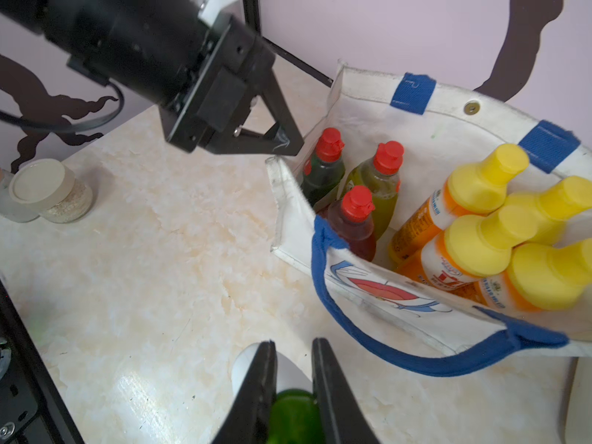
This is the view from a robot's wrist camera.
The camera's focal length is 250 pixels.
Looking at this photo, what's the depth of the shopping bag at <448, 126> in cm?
Around 29.5 centimeters.
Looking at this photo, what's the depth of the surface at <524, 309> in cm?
Around 22.9 centimeters.
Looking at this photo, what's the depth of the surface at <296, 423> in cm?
Around 6.4 centimeters.
